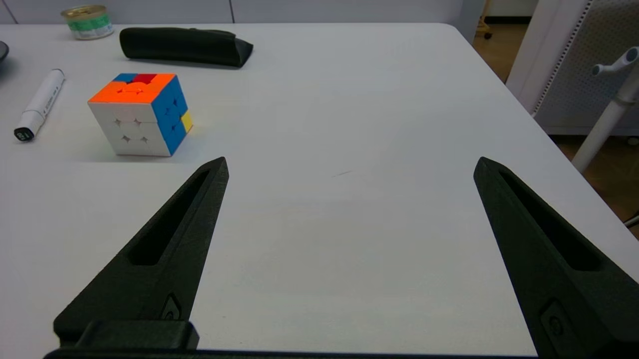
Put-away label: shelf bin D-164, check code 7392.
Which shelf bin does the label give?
The label gives shelf bin D-164.
hey which is further back, the cube at pixel 140,112 or the spot at 392,269
the cube at pixel 140,112
I want to know how far the spot at 199,58 is from the camera.
about 18.3 in
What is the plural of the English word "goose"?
The plural of "goose" is "geese".
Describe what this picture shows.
A black two-fingered gripper is held over a white table with a puzzle cube, a white pen or marker, a dark case and a small round tin near the far left.
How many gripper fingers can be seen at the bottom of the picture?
There are two gripper fingers.
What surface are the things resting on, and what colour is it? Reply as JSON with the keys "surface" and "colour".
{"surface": "table", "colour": "white"}
